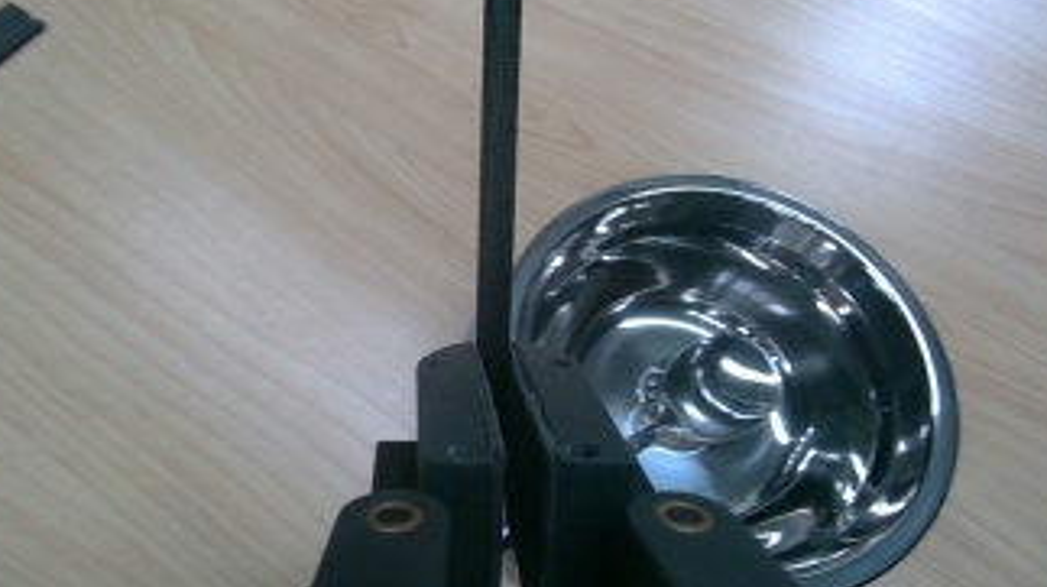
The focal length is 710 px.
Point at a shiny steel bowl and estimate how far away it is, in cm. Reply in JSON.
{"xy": [734, 316], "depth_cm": 24.8}
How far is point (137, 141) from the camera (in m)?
0.30
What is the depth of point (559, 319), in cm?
23.4
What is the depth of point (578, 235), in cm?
22.4
